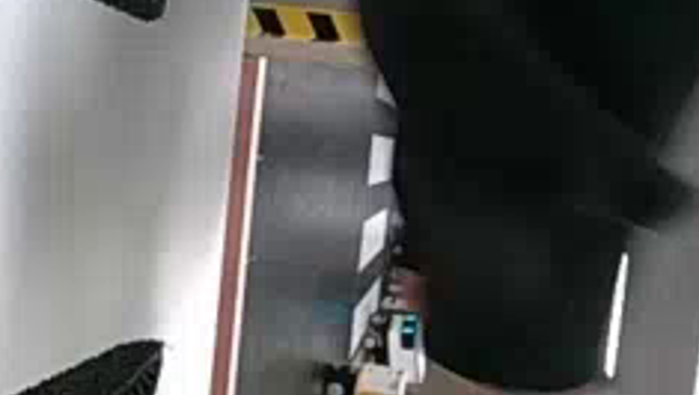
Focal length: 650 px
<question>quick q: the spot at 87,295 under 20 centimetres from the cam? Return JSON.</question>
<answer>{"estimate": false}</answer>
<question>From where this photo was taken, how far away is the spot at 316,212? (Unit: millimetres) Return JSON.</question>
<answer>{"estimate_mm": 4665}</answer>
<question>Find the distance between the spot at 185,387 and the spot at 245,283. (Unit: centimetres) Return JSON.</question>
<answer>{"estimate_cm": 277.7}</answer>
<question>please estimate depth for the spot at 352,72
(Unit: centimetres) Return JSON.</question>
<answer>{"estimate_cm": 535.8}</answer>
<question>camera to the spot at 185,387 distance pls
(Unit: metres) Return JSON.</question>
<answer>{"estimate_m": 0.592}</answer>
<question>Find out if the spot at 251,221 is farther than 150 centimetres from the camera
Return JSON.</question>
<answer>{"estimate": true}</answer>
